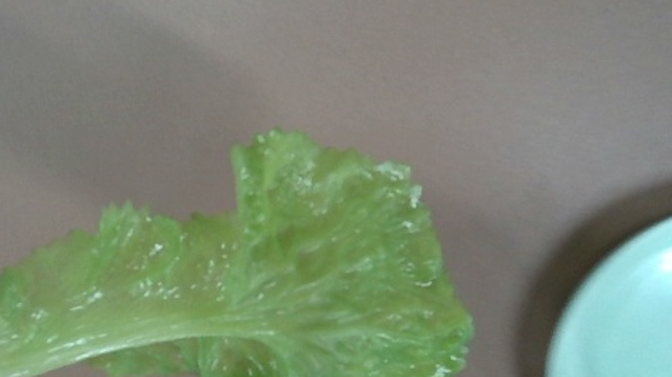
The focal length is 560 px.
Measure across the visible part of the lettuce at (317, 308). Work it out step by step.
Real size ≈ 11.7 cm
Opposite edges: (45, 247), (469, 343)
Apparent size = √((469 − 45)² + (343 − 247)²) = 435 px
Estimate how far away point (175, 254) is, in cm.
14.3
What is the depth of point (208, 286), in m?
0.139
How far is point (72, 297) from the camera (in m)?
0.138
